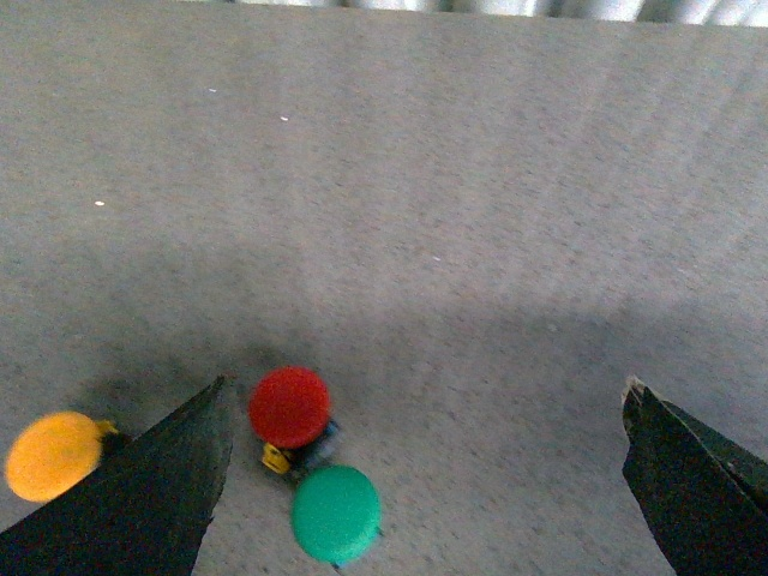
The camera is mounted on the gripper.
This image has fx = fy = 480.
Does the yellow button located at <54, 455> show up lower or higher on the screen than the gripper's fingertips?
lower
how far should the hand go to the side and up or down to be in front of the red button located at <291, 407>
4.9 cm to the left, then 7.5 cm down
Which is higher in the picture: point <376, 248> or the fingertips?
point <376, 248>
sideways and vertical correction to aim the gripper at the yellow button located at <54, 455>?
14.7 cm to the left, then 8.9 cm down
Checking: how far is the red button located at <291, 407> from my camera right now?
~20.6 cm
